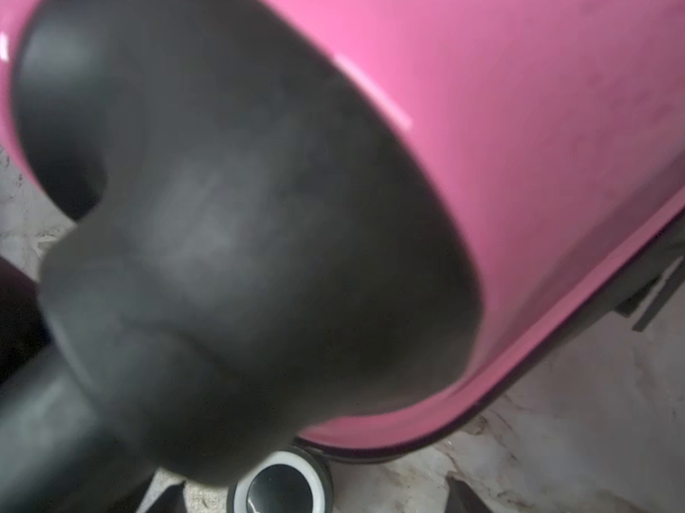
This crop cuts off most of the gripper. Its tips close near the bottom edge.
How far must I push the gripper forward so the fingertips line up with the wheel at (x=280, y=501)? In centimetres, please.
6.4 centimetres

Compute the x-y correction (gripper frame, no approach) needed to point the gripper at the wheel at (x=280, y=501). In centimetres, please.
Left 1.9 centimetres, down 9.0 centimetres

